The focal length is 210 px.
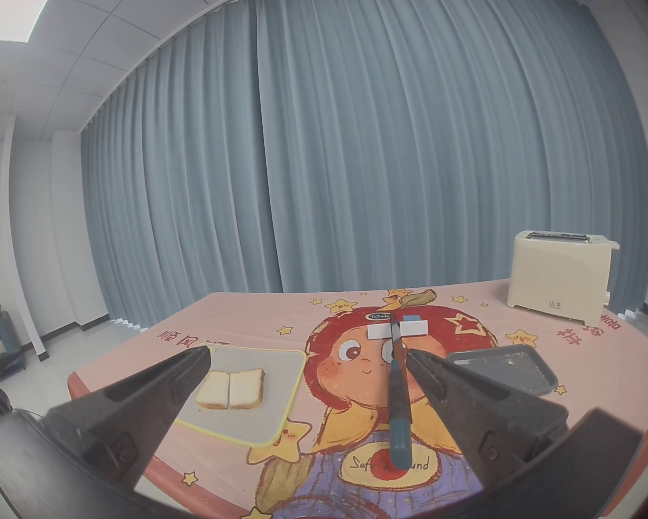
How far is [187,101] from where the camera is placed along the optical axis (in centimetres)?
110.3

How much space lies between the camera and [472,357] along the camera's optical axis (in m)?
0.28

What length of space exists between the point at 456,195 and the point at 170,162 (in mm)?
1903

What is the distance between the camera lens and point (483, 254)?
3.271ft

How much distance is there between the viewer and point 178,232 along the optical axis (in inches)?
54.73

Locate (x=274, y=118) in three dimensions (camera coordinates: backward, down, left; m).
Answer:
(-1.007, -0.787, 0.267)

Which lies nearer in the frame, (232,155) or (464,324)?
(464,324)

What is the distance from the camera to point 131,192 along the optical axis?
1.42m

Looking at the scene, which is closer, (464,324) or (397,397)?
(397,397)

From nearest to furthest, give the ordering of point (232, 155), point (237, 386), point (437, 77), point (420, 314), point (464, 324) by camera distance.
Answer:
point (237, 386) → point (464, 324) → point (420, 314) → point (437, 77) → point (232, 155)

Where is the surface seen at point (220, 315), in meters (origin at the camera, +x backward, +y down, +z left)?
(-0.561, 0.167, 0.300)

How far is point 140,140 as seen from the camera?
1266 mm

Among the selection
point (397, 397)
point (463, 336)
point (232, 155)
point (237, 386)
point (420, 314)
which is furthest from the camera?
point (232, 155)

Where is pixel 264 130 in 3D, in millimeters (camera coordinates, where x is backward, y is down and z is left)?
(-1005, -714, 323)

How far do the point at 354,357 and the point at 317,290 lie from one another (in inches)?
33.70

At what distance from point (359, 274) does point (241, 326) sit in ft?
2.54

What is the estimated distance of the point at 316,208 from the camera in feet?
3.63

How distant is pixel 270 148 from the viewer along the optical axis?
1.04 meters

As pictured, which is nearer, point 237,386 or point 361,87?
point 237,386

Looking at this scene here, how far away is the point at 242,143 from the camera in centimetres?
108.1

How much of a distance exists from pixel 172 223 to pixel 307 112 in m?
1.28

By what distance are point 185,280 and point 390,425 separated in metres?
1.78

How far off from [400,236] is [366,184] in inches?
12.60
